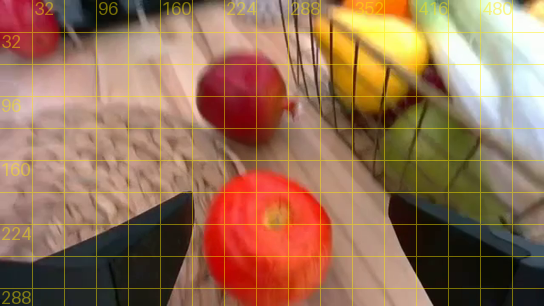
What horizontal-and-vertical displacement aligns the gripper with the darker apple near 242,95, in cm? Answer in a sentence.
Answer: Move 3.3 centimeters left and 2.2 centimeters up.
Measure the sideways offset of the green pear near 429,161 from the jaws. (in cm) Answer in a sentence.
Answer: My estimate is 9.4 centimeters right.
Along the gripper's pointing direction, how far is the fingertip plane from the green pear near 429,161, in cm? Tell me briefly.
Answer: 7.1 centimeters.
